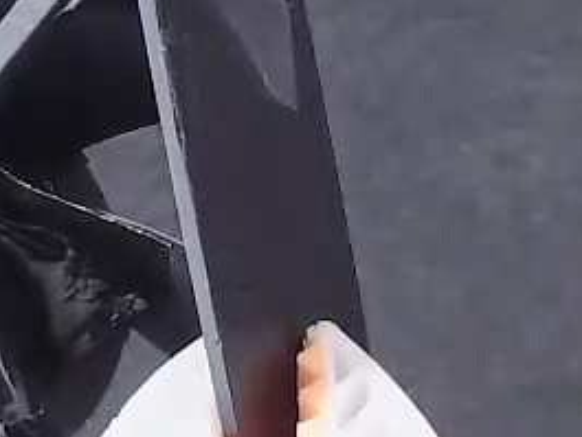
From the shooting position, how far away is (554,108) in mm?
293

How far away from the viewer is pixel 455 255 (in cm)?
30.4

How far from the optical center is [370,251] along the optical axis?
1.016 ft

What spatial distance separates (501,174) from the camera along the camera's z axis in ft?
0.979

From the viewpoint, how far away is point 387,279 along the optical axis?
12.18 inches

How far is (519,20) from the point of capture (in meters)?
0.294

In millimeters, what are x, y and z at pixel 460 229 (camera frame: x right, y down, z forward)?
(42, 3, 303)

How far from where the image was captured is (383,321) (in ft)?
1.019

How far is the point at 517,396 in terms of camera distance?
30.3cm

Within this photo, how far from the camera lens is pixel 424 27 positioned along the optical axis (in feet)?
0.987
